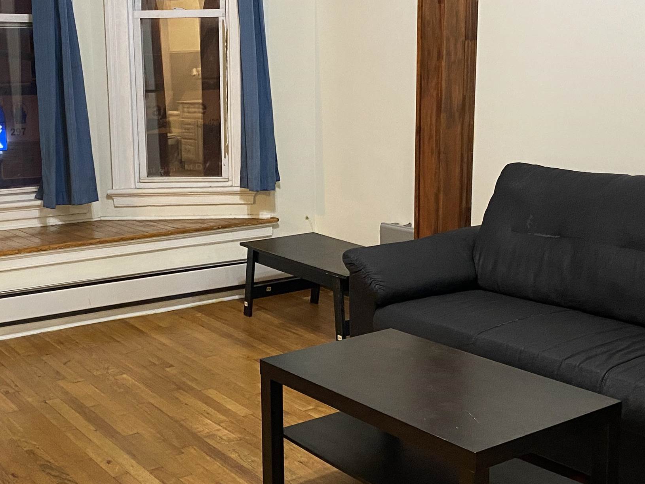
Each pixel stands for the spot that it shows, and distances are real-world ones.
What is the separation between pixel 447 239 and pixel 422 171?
714mm

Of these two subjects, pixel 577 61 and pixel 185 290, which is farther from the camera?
pixel 185 290

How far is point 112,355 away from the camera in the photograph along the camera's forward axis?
4.03m

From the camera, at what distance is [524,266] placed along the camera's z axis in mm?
3467

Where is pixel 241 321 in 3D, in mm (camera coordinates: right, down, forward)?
(-424, 412, 4576)

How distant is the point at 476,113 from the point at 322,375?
221 centimetres

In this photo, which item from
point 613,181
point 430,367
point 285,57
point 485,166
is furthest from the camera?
point 285,57

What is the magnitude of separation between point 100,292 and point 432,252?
1858mm

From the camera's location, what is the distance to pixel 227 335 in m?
4.33

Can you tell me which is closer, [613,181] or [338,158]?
[613,181]

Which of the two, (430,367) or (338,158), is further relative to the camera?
(338,158)

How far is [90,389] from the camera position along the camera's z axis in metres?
3.59

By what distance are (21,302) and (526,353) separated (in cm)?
256

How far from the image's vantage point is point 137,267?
4.67 meters

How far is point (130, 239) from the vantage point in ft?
15.0

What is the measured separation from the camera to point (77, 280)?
14.7 feet

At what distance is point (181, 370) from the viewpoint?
3.83m

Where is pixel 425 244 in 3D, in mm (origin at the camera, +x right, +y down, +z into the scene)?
(417, 8, 3618)

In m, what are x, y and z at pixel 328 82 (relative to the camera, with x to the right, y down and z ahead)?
(0.03, -0.94, 5.20)

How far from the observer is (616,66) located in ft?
12.1

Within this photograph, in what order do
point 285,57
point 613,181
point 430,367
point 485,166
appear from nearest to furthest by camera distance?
1. point 430,367
2. point 613,181
3. point 485,166
4. point 285,57

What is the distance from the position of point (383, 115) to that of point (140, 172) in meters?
1.42

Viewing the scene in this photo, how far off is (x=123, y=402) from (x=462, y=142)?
6.62 ft
